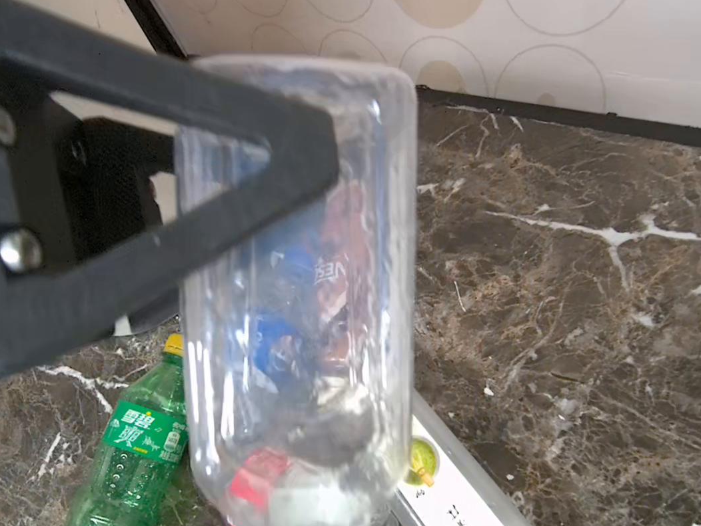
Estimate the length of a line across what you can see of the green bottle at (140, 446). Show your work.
Actual size ≈ 5.8 cm
Edges: (105, 430), (178, 464)
Size in pixels = √((178 − 105)² + (464 − 430)²) = 81 px
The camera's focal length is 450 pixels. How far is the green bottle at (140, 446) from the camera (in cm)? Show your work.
Distance from the camera = focal length × actual size ÷ size in pixels = 450 × 5.8 ÷ 81 = 32.2 cm
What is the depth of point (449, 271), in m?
0.37
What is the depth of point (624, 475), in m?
0.28
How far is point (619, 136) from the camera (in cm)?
37.6
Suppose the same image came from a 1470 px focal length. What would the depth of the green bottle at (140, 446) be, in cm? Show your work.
Distance from the camera = focal length × actual size ÷ size in pixels = 1470 × 5.8 ÷ 81 = 105.3 cm
